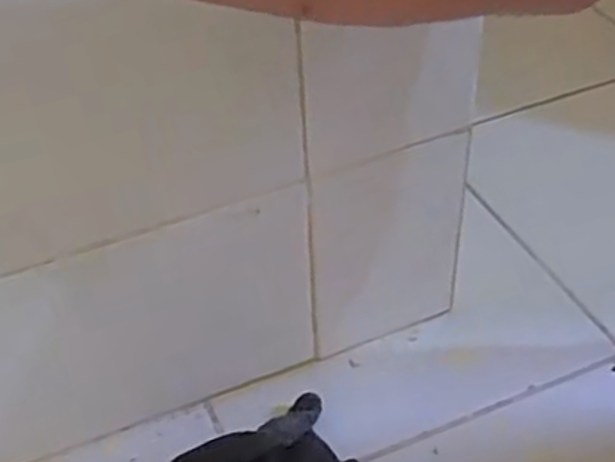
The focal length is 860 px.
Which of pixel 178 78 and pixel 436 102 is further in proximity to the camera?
pixel 436 102

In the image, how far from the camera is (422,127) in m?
0.540

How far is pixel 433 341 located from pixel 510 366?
0.059 metres

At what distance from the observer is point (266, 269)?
56.2 cm

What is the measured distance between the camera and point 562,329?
657mm

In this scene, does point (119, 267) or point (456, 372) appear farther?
point (456, 372)

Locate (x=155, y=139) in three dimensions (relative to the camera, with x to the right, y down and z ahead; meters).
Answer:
(-0.082, -0.049, 0.466)

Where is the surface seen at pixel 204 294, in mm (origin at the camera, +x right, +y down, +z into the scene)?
(-67, 41, 554)

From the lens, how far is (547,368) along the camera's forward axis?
0.633 m

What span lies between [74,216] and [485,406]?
320mm

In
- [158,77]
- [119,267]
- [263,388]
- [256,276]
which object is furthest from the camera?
[263,388]

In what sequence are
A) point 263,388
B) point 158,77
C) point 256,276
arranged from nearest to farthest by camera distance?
point 158,77, point 256,276, point 263,388

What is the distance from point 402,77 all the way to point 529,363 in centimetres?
25.3

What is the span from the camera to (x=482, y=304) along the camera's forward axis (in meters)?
0.674

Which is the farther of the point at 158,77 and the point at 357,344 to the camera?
the point at 357,344

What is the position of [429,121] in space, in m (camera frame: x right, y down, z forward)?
(0.075, -0.067, 0.540)

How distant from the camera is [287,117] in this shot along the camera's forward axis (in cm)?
49.3

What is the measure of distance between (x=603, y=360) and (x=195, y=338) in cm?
30.2

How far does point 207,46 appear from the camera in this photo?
43.9 centimetres

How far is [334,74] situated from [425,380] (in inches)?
9.85

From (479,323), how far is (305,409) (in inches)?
6.21

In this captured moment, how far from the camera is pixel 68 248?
486mm

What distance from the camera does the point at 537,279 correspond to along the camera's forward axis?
0.691 meters
